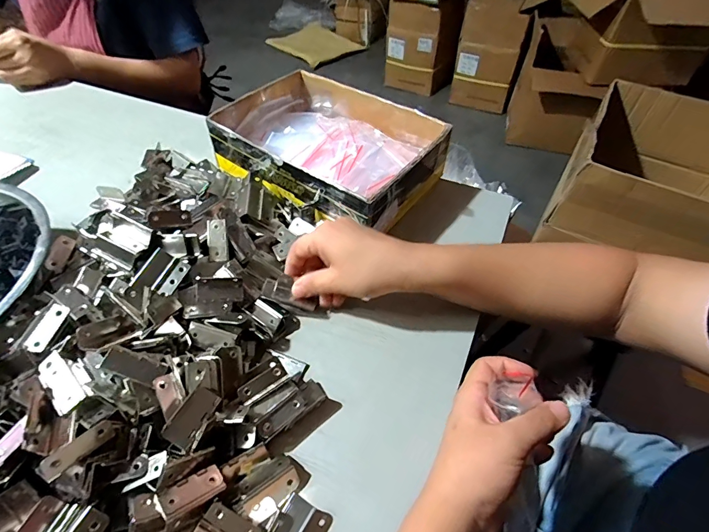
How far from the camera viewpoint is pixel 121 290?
341mm

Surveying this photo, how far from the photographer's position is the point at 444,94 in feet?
7.198

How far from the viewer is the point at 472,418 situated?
27.7 centimetres

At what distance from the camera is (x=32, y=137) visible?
1.929 ft

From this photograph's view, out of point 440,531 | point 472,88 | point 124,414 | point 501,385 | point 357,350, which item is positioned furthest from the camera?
point 472,88

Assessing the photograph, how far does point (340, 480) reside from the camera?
29.9cm

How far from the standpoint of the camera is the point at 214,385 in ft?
0.987

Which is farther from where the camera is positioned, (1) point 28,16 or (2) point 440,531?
(1) point 28,16

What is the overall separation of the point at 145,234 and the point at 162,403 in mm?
176

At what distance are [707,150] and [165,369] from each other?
0.931 meters

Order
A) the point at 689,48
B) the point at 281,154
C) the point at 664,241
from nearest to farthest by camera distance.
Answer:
the point at 281,154, the point at 664,241, the point at 689,48

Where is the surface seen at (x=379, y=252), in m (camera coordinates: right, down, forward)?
(0.021, -0.011, 0.333)

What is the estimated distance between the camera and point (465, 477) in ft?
0.820

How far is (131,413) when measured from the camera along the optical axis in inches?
10.82

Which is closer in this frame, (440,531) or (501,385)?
(440,531)

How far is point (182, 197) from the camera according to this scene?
0.453m

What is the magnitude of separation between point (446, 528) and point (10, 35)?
0.874m

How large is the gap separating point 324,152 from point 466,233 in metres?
0.201

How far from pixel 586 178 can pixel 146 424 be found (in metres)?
0.597

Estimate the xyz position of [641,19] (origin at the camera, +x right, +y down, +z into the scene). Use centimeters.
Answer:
(94.3, -81.2, 130.1)

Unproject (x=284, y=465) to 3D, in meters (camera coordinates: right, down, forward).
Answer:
(-0.052, 0.149, 0.296)

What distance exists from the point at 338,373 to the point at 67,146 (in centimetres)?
53.6

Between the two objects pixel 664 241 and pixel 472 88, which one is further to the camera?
pixel 472 88
